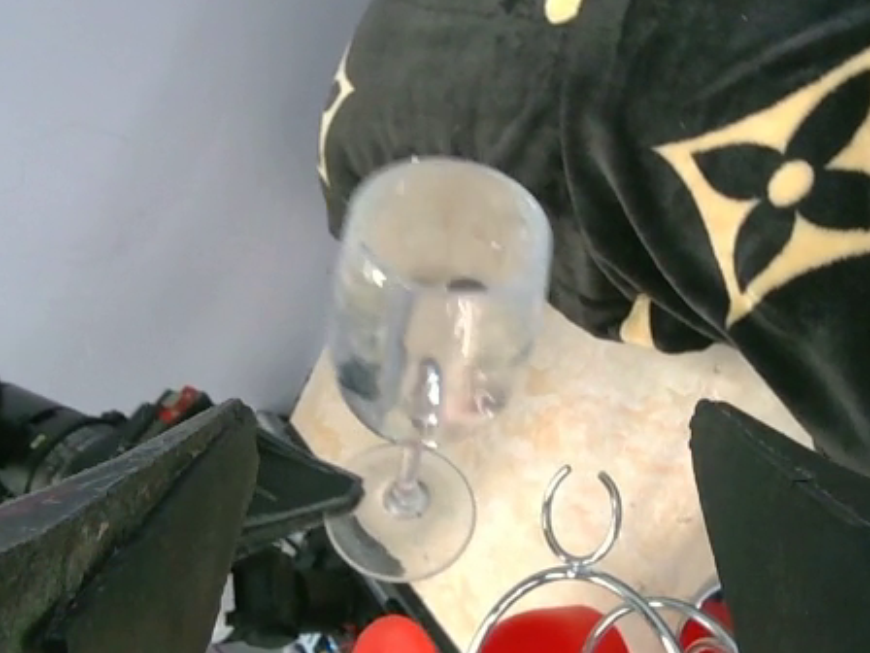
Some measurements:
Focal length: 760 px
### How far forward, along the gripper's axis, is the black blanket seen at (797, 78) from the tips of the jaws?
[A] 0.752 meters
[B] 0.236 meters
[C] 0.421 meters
[B]

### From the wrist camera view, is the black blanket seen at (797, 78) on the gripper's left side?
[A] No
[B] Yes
[A]

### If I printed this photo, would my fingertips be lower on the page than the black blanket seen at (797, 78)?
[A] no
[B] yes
[B]

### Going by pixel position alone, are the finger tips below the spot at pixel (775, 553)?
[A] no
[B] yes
[A]

